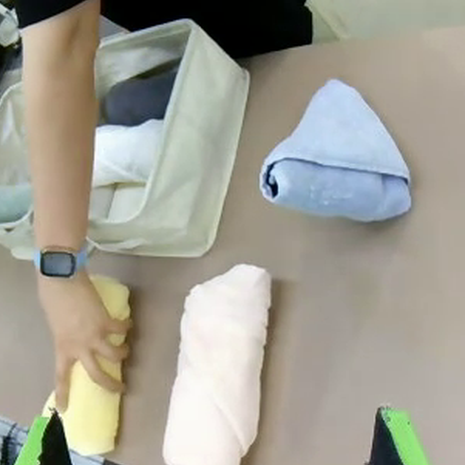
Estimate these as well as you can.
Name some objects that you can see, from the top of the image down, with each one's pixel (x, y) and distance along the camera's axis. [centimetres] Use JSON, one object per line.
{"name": "dark gray towel", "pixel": [133, 101], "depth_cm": 77.7}
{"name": "white towel", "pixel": [122, 155], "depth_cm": 73.8}
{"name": "blue folded towel", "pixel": [340, 159], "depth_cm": 51.5}
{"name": "smartwatch", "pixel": [51, 261], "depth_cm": 61.5}

